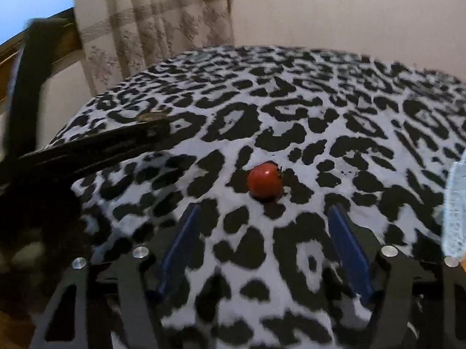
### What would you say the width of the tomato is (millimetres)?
29

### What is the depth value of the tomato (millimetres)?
180

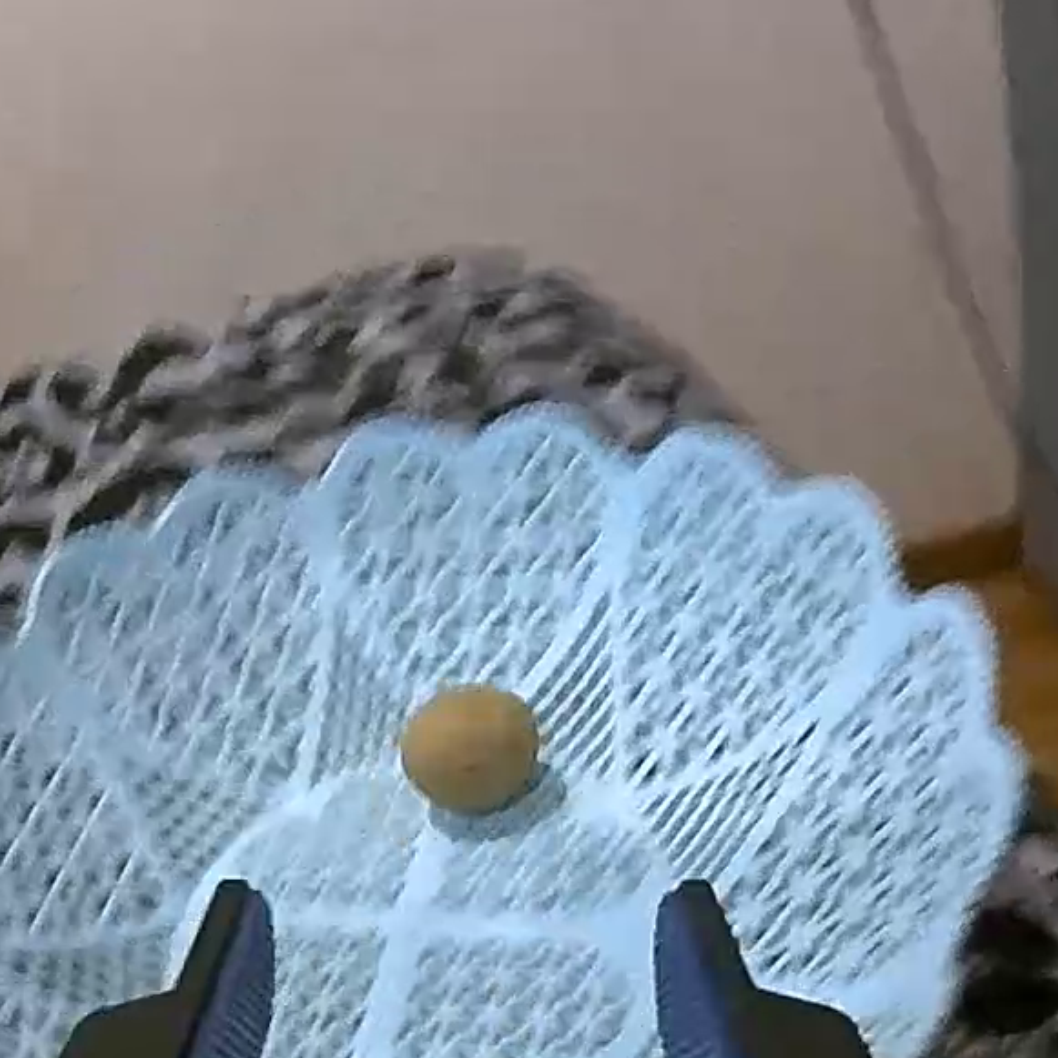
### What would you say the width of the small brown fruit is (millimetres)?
29

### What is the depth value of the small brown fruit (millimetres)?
227

